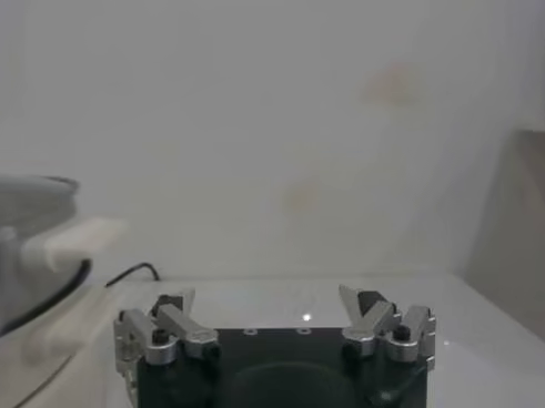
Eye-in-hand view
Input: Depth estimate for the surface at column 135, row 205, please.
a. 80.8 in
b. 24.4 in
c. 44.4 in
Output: b.
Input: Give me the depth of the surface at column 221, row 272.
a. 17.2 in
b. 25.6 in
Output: b.
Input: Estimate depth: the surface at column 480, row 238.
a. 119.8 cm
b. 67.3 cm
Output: b.
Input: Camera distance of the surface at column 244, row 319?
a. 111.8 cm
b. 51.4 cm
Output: b.
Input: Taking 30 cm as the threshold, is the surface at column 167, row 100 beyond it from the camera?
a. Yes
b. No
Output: a.
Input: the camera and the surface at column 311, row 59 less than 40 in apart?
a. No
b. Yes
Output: b.
